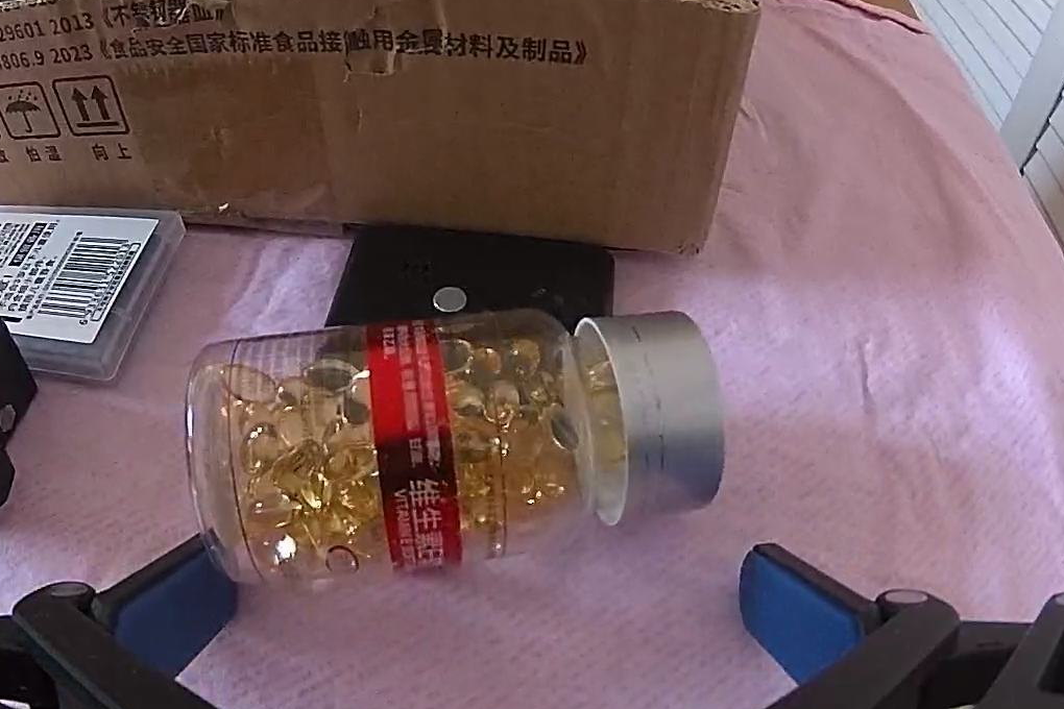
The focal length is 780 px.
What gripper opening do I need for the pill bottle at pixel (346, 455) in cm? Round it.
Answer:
4 cm
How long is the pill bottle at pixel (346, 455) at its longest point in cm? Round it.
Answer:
9 cm
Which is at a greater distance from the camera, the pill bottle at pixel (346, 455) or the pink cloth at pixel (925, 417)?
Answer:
The pink cloth
